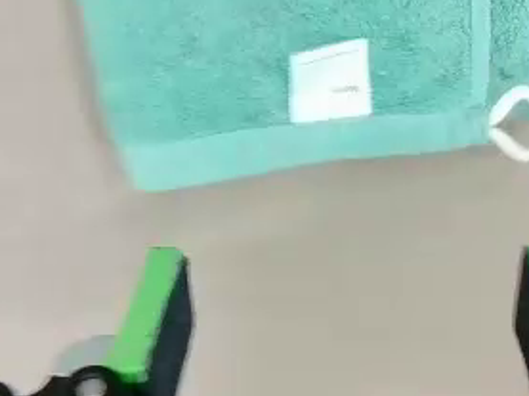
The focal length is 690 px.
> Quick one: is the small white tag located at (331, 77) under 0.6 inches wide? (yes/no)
No
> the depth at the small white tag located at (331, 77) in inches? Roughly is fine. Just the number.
11
